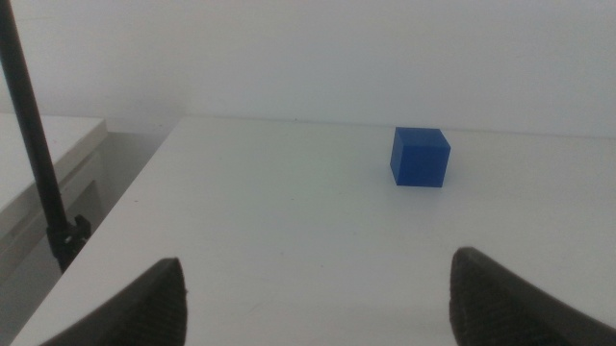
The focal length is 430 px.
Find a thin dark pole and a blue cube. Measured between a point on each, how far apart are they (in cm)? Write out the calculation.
Thin dark pole: pixel (38, 155), depth ≈ 43.6 cm
Blue cube: pixel (421, 156), depth ≈ 46.7 cm
Difference across the image ≈ 39.0 cm
Depth difference = 46.7 − 43.6 = 3.1 cm
Straight-line distance = √(difference across the image² + depth difference²) = √(39.0² + 3.1²) = 39.1 cm
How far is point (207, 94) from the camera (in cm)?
63.6
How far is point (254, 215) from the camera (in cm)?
43.4
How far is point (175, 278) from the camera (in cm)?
10.9
